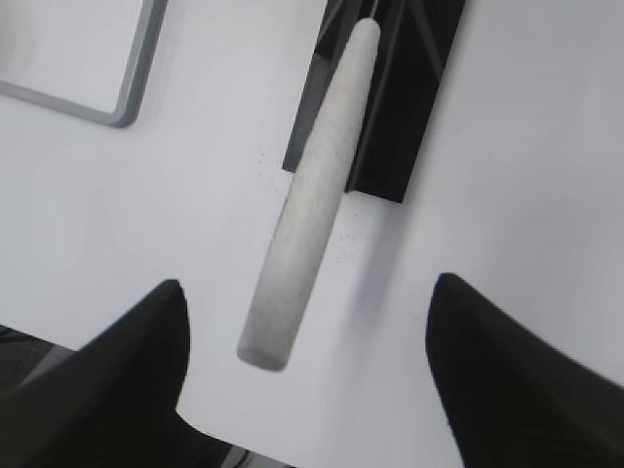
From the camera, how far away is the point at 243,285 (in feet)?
1.035

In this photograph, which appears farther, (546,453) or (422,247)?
(422,247)

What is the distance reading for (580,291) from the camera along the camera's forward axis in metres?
0.294

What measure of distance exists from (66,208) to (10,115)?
0.072m

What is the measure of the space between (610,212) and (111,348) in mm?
295

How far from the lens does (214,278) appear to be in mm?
317

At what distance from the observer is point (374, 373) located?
31.1 centimetres

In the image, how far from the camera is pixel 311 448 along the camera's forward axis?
0.319m

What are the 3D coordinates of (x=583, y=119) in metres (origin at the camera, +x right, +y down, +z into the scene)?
(0.159, -0.057, 0.285)

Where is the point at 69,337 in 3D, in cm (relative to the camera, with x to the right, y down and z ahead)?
(-16.8, 8.4, 33.3)

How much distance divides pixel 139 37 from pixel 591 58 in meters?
0.273

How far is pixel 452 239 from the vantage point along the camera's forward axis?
0.981 ft

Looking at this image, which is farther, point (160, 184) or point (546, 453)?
point (160, 184)

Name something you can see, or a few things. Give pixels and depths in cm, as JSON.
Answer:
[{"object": "board", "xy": [106, 69], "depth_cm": 30.8}]

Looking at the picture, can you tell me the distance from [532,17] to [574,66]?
0.038 meters

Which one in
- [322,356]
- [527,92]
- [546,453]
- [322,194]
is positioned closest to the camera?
[546,453]

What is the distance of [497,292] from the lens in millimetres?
299

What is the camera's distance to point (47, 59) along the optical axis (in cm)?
31.2
